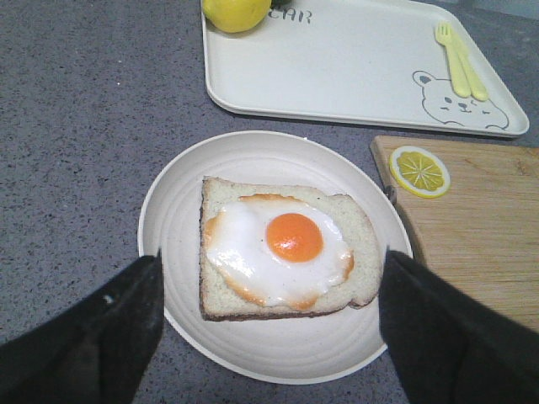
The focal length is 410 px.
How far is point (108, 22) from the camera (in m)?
0.435
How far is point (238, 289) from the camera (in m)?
0.267
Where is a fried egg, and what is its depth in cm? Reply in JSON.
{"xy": [280, 252], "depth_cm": 28.6}
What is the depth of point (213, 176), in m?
0.337
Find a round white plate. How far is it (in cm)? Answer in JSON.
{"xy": [289, 351], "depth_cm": 26.8}
